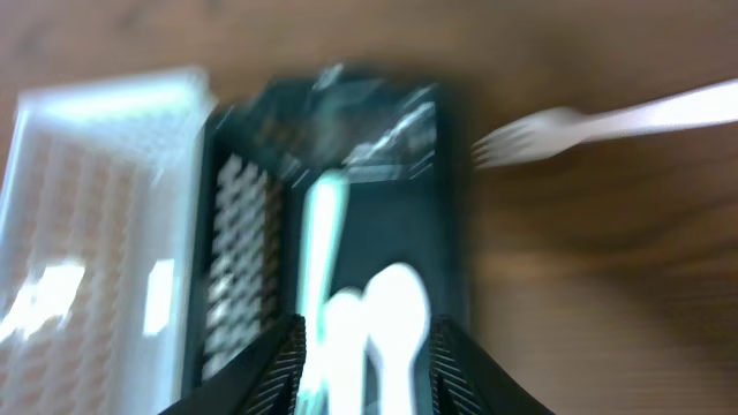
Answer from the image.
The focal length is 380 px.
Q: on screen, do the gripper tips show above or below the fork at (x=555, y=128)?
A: below
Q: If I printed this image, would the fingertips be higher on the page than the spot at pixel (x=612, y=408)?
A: yes
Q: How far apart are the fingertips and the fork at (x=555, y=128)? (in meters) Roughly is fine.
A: 0.20 m
